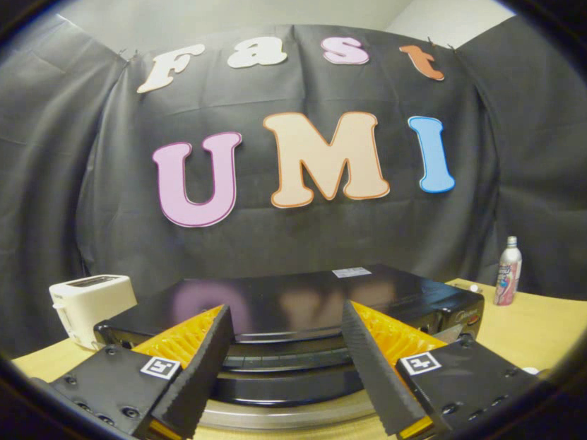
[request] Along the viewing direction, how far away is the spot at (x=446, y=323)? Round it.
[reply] That's 14cm.
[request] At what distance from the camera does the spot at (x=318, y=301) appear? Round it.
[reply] 21cm or so.
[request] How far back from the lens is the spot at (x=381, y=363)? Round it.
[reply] The camera is 7cm from the spot at (x=381, y=363).
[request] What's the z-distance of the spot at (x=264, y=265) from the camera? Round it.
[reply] 64cm or so.
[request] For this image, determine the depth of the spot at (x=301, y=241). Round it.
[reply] Roughly 65cm.
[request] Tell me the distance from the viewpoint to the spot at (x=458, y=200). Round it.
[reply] It's about 67cm away.
